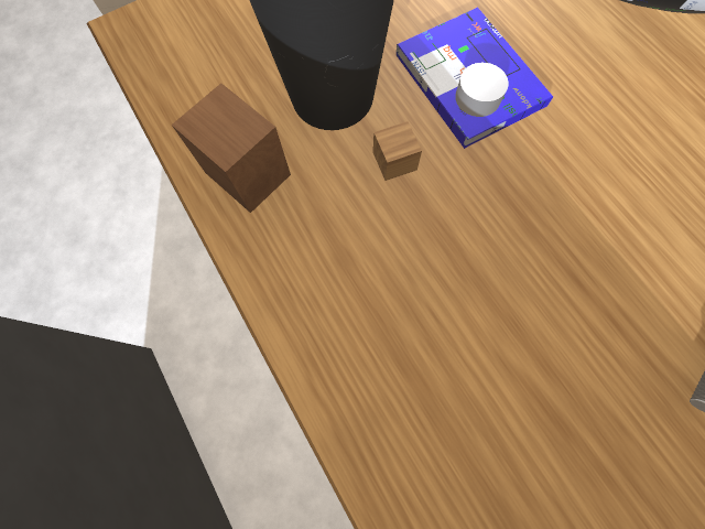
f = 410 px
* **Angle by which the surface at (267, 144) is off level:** 90°
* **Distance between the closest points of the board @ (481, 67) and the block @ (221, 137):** 101 mm
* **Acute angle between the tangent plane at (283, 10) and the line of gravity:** 6°
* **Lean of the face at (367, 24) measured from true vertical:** 6°
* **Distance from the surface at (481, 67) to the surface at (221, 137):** 155 mm
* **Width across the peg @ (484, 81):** 28 mm
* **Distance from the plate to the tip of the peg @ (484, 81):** 14 mm
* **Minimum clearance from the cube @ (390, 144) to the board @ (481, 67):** 30 mm
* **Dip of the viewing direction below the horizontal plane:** 73°
